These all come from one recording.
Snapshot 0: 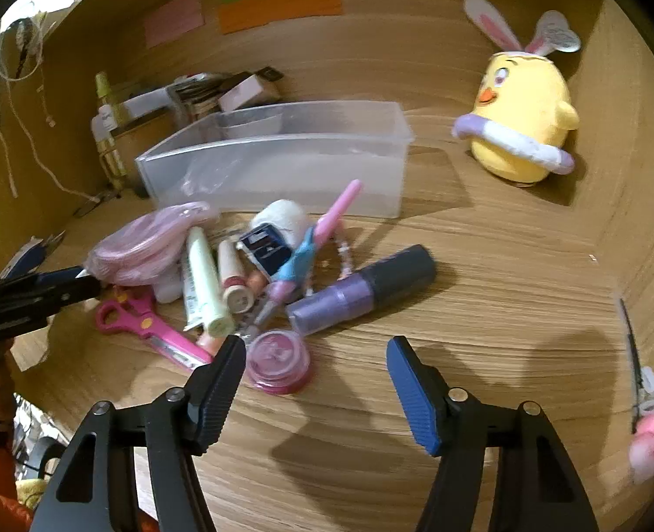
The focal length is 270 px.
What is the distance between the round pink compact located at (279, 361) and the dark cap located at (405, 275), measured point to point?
approx. 8.1 cm
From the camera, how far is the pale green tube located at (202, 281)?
approx. 14.3 cm
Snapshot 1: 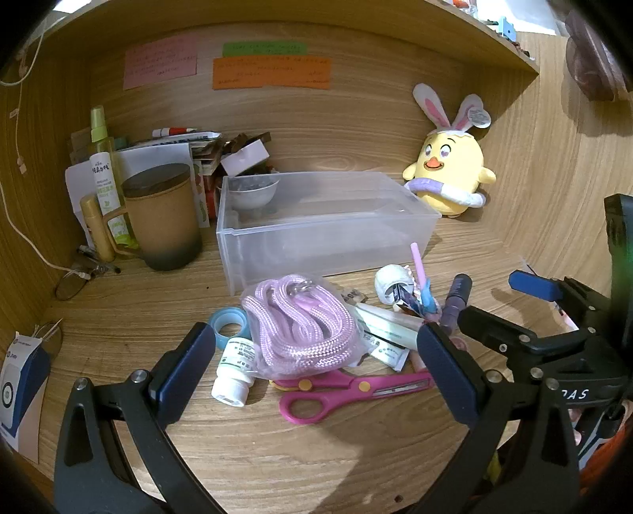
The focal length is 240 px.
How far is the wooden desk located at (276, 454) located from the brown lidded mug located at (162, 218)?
approx. 24.6 cm
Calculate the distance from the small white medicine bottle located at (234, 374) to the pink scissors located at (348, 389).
approx. 8.5 cm
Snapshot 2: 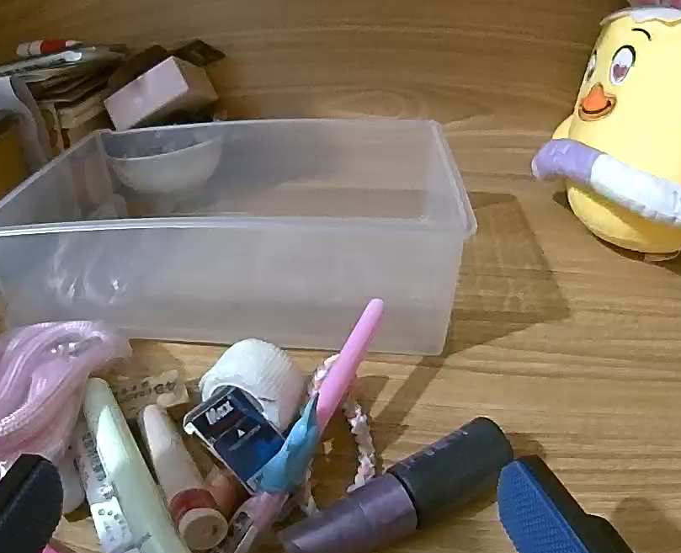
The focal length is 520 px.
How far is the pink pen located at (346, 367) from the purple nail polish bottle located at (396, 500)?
approx. 6.0 cm
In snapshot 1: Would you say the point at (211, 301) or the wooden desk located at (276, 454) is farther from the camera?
the point at (211, 301)
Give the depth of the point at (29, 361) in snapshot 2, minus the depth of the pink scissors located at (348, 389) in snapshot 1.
4.8 cm
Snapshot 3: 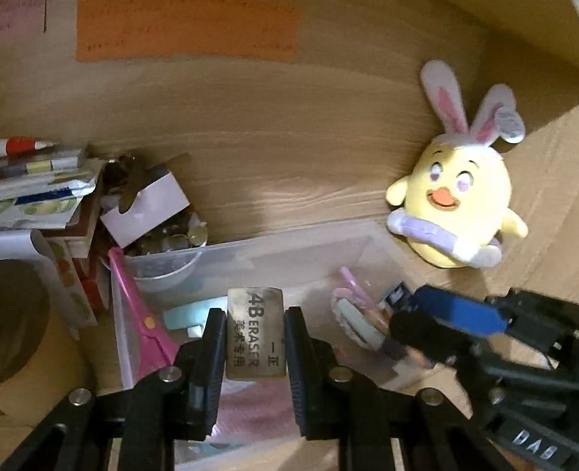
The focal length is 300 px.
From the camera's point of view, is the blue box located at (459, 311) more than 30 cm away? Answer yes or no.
no
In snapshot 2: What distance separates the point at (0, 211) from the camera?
approx. 25.0 cm
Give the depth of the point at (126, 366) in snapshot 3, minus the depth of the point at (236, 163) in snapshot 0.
-6.5 cm
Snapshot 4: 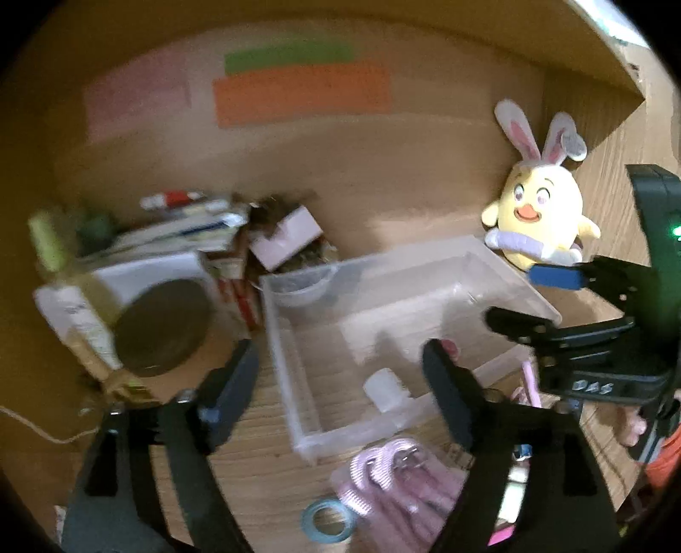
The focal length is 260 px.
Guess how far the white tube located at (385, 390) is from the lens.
approx. 19.7 cm
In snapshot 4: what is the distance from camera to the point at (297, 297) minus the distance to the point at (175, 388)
approx. 12.9 cm
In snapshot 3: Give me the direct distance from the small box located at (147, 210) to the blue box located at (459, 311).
approx. 23.5 cm
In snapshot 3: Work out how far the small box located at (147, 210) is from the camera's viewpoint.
approx. 22.7 cm
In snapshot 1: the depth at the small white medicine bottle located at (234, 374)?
approx. 14.8 cm
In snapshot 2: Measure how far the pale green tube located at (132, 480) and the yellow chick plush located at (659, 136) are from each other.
approx. 32.8 cm
